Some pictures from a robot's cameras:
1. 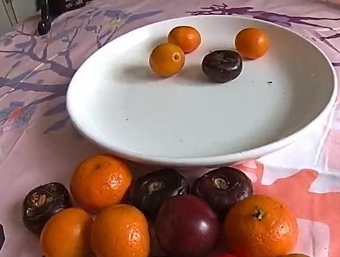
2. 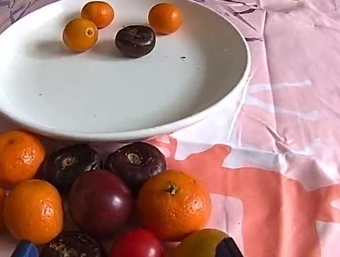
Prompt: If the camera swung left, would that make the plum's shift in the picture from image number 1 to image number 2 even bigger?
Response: no

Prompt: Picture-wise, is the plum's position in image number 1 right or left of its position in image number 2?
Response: right

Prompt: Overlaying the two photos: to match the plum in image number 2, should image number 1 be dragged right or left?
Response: left

